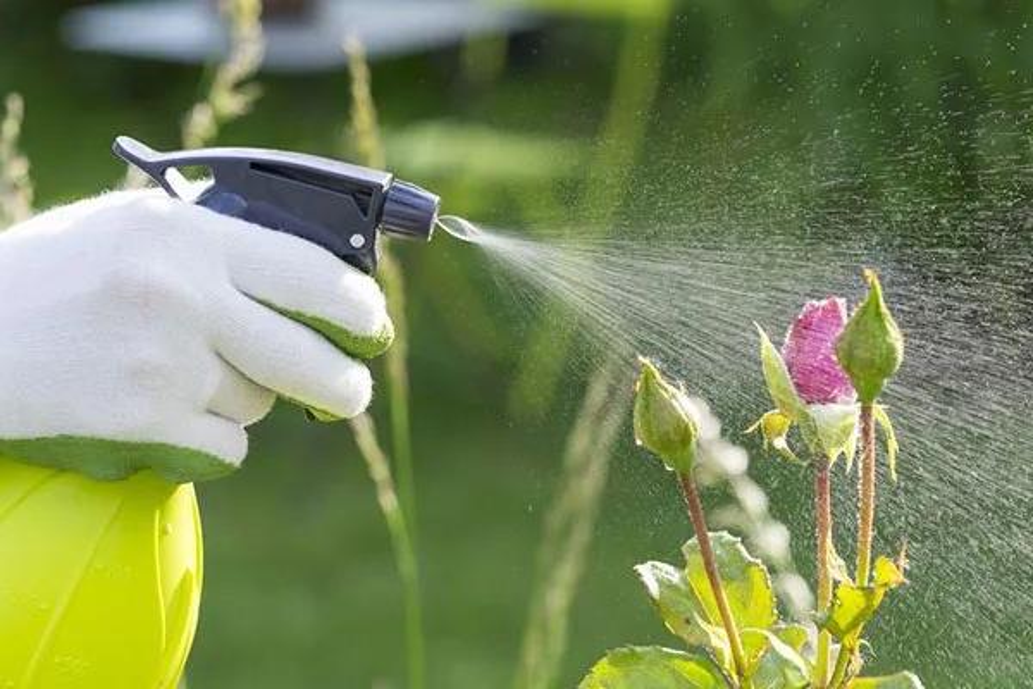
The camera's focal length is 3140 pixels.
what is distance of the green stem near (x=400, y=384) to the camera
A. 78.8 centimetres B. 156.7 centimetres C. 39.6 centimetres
B
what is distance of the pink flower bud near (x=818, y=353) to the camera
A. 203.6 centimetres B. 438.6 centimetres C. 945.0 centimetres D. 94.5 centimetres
D
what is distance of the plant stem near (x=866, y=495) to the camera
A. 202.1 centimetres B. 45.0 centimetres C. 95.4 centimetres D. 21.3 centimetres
C
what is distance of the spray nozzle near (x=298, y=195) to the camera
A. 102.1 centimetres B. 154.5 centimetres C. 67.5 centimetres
A
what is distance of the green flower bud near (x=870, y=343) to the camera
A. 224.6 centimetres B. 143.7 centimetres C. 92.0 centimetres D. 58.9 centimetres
C
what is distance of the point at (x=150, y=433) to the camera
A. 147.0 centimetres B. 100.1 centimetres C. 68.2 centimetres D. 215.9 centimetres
B
